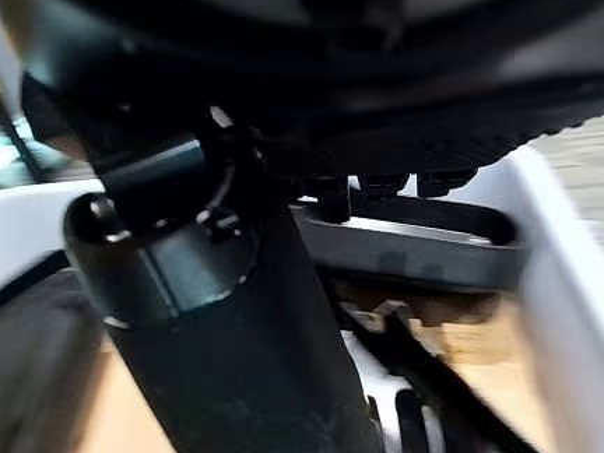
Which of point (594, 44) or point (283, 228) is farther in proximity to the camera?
point (283, 228)

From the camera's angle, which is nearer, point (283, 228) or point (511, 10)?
point (511, 10)

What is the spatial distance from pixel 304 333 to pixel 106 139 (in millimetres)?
45

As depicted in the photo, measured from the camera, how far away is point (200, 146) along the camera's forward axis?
0.212 feet

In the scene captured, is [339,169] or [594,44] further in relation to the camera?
[339,169]

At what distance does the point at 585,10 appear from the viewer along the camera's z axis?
50 millimetres

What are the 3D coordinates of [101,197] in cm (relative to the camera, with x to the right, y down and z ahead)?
(-3.1, -0.4, 6.9)

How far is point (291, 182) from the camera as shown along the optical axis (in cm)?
8.4

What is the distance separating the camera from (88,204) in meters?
0.067

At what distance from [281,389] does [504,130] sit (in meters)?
0.057

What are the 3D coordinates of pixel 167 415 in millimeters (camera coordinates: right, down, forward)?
(-23, 32, 71)

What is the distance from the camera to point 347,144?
7.1cm

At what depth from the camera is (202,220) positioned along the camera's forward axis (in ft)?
0.208

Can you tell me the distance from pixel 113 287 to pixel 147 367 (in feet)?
0.047

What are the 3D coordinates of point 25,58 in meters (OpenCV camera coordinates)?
(-0.037, -0.022, 0.063)

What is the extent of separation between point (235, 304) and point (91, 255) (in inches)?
0.84

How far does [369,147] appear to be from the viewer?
72 mm

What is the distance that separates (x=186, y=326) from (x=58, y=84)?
3.8 centimetres

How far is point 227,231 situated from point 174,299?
0.042ft

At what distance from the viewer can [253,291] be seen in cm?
6.7

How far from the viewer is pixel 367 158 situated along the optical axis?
0.076 m
